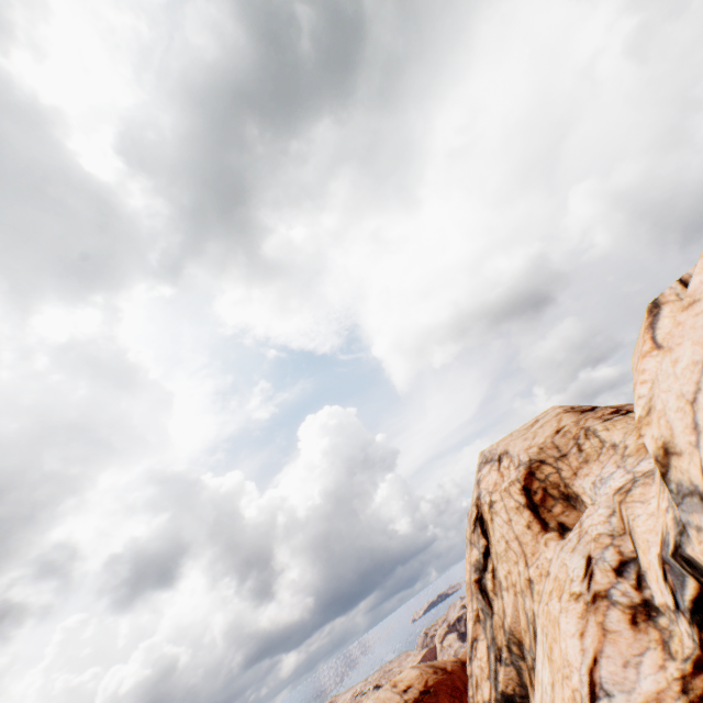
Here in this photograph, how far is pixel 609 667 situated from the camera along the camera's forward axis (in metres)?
6.90

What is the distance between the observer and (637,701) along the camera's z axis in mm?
6238

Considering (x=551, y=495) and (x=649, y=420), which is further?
(x=551, y=495)

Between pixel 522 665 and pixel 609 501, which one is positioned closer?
pixel 609 501

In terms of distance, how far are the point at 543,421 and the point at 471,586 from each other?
8454 mm

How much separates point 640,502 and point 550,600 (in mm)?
3888

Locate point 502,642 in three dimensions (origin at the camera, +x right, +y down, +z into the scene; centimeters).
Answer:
(551, 1059, 1281)

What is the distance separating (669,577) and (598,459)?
15.0 feet

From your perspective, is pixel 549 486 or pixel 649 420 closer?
pixel 649 420

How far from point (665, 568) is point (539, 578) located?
17.9ft

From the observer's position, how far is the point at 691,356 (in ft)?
17.5

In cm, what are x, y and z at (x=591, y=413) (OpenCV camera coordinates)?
(915, 237, 1340)

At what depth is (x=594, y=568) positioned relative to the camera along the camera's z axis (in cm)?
860

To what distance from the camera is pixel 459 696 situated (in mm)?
18125

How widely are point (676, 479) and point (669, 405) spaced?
1.26m

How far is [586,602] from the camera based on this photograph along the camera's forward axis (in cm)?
826

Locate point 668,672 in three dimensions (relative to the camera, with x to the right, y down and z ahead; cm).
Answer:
(559, 567, 620)

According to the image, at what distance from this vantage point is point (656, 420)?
6195mm

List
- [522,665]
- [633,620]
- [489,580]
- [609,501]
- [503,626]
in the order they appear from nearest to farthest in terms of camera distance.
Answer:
[633,620] → [609,501] → [522,665] → [503,626] → [489,580]

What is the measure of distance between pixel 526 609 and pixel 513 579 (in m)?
1.03

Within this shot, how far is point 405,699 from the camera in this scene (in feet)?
60.4

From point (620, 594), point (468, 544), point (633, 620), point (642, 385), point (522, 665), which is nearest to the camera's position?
point (642, 385)

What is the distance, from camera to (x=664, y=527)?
22.9 feet
